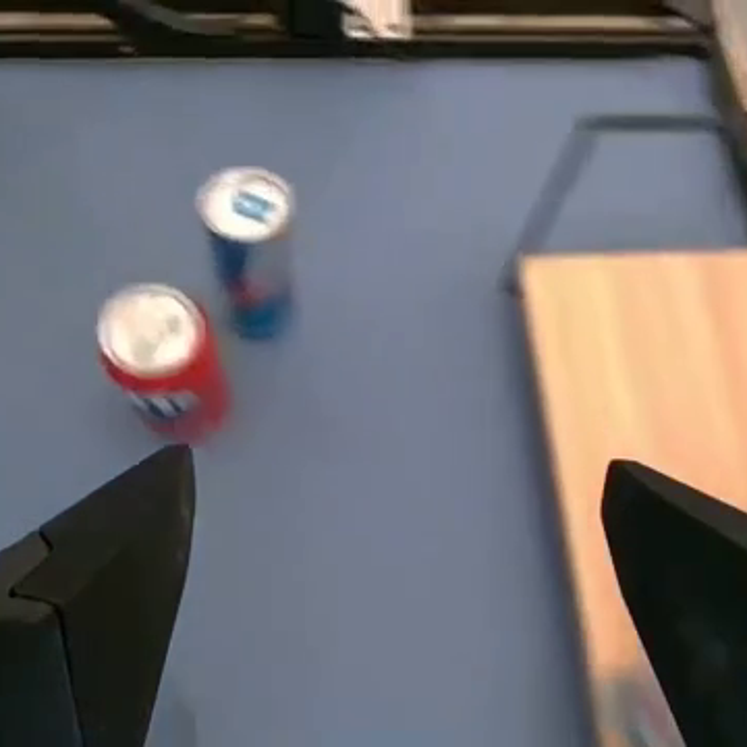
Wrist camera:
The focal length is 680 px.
1. how do i move the hand so it points straight at the blue can at 243,200, left/right and up/down
Measure in cm.
7.1 to the left and 1.2 up
2. The red can at 156,335 left of the gripper? Answer yes or no.
yes
3. Looking at this photo, what's the depth of the red can at 156,335? Measure in cm. Leave out the unit.
38.6
4. How far ahead, along the approach direction, is the blue can at 243,200 from the gripper fingers? Measure in cm. Leave out the unit.
32.6
